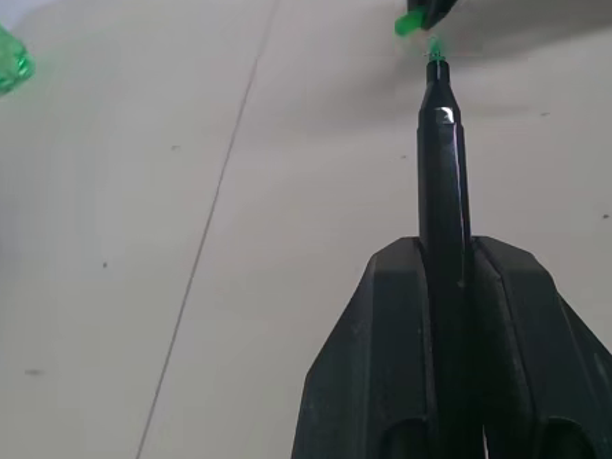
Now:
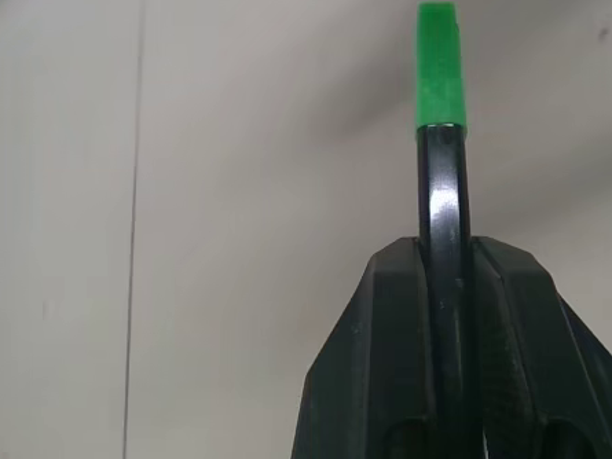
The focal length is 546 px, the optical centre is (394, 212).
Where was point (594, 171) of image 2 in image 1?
hidden
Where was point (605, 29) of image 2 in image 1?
[596, 214]
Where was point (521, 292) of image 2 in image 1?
on the gripper
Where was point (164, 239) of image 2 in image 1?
[221, 246]
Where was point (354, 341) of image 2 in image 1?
on the gripper
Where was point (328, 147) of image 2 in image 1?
[377, 224]
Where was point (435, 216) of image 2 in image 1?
moved
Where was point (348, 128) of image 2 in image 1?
[397, 215]
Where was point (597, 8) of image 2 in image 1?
[595, 198]
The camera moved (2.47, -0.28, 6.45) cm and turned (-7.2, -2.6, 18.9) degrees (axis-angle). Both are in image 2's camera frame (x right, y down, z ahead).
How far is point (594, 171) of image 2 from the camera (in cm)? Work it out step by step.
Same point in image 1: hidden, so can't triangulate
Depth ≈ 14.6 cm
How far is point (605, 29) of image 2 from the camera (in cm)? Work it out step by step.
Same point in image 1: (596, 214)
Lens distortion: small
With the camera's turn undone = (596, 214) rotated by (7.2, 2.6, -18.9) degrees = (605, 74)
Disparity in y = 74 - 29 = 45 px
Pixels from centre = 74 - 212 = -138 px
Depth = (focal length · move down - pixels from centre · move ahead) / disparity = (546 · (-0.28) - (-138) · 6.45) / 45 = (-152.88 - (-890.1)) / 45 = 737.22 / 45 = 16.4 cm
